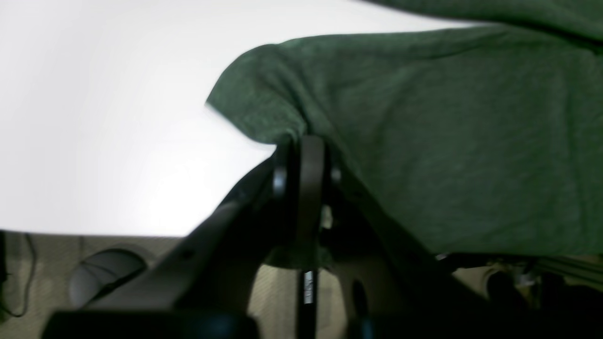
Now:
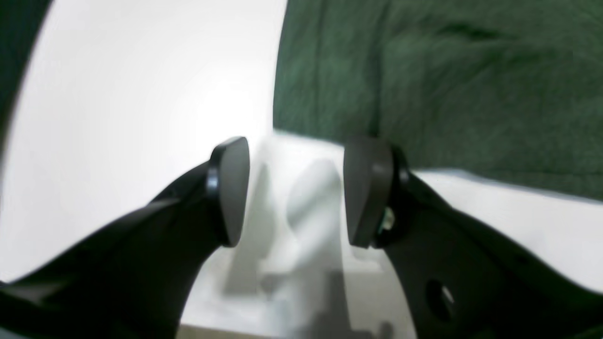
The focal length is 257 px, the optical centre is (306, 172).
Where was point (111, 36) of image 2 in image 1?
out of view
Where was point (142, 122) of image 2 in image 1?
out of view
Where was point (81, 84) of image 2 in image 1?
out of view
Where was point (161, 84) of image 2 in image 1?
out of view
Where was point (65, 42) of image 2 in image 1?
out of view
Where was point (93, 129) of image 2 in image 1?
out of view
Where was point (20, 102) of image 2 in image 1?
out of view
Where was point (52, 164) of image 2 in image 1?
out of view
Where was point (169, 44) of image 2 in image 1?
out of view
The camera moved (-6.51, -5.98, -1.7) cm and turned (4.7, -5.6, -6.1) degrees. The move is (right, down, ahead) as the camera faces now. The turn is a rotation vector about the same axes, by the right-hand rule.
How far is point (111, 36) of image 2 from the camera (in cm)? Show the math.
Match in image 1: out of view, so can't triangulate
Estimated depth: about 14.5 cm
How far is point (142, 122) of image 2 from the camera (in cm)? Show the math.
Match in image 1: out of view, so can't triangulate
Estimated depth: about 14.1 cm
